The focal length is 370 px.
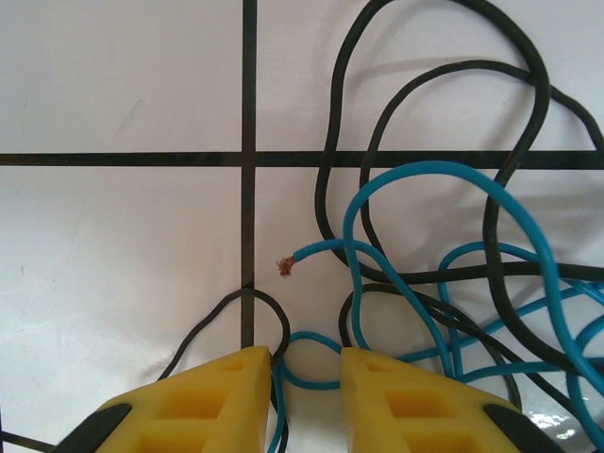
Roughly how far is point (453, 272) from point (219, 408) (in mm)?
57

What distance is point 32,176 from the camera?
120 millimetres

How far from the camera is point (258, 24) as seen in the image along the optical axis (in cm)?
9.3

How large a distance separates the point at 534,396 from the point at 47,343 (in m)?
0.145

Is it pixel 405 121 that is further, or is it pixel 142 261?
pixel 142 261

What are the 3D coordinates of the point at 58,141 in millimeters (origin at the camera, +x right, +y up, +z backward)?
(-75, 27, -115)

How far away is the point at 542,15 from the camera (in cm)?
7.6

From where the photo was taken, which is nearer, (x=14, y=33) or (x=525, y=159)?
(x=525, y=159)

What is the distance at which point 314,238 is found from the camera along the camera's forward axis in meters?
0.094

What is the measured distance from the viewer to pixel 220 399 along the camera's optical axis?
7.1cm

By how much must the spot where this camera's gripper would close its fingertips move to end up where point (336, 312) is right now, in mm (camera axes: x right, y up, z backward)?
(8, 13, -1)

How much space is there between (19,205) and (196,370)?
0.092 metres

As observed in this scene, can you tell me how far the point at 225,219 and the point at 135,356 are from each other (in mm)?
54

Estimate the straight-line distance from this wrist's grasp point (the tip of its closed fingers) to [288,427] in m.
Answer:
0.023

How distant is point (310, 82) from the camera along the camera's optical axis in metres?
0.091

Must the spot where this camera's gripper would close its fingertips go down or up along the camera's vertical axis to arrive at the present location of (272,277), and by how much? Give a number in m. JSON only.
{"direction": "up", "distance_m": 0.021}

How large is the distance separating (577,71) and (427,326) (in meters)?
0.062

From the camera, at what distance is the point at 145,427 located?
59 mm

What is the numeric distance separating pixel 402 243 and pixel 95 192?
0.299ft

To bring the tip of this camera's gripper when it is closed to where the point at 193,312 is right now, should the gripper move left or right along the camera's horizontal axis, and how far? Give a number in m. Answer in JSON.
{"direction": "left", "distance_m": 0.032}

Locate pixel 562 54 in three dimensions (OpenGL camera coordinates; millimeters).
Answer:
(54, 36, -75)

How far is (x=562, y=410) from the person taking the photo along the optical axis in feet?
0.269

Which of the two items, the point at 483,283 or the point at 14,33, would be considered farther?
the point at 14,33

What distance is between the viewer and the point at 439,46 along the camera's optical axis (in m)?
0.082

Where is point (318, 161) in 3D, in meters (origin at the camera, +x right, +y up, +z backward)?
(0.005, 0.016, -0.092)
